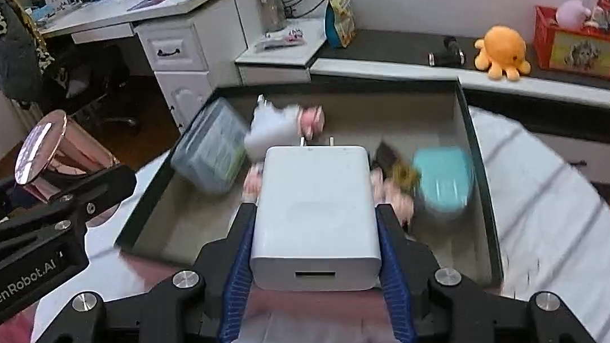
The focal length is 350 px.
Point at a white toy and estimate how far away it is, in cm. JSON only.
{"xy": [275, 127], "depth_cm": 32.9}
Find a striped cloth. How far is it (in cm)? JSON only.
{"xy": [574, 249], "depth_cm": 21.7}
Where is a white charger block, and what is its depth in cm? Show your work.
Location: (317, 215)
Edge pixels: (256, 218), (375, 218)
Size in pixels = 375 - 256 = 119 px
Real size ≈ 3.8 cm
Distance from the camera = focal length * real size / size in pixels = 350 * 3.8 / 119 = 11.2 cm
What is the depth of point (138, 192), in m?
0.360
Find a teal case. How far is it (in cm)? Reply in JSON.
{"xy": [444, 178], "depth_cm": 26.4}
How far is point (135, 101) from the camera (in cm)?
210.7
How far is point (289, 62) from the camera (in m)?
1.204
